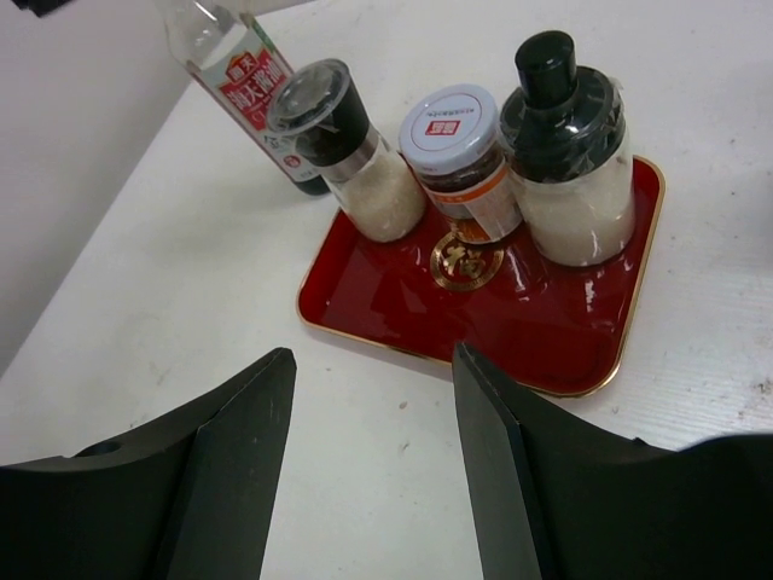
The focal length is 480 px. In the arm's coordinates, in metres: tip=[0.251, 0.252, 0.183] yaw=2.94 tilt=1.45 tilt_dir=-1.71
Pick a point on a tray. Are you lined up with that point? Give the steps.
Tray: pixel (399, 296)
Spot straight below the gripper: (508, 463)
Offset right in the image: about -0.064 m
Offset up in the image: about 0.128 m
Image right, in the arm's axes = (cos(yaw), sin(yaw)) = (cos(2.94), sin(2.94)) = (-0.980, 0.200)
Image up, in the arm's axes = (-sin(yaw), cos(yaw)) = (-0.200, -0.980)
Move = offset right * image right + offset up * image up = -0.064 * (-0.980, 0.200) + 0.128 * (-0.200, -0.980) = (0.037, -0.138) m
Goal = tip + move = (0.251, 0.252) + (0.037, -0.138) = (0.288, 0.114) m
Length of the move = sqrt(0.037^2 + (-0.138)^2) = 0.143 m
Lined up (within 0.02 m)? 0.143 >= 0.02, so no
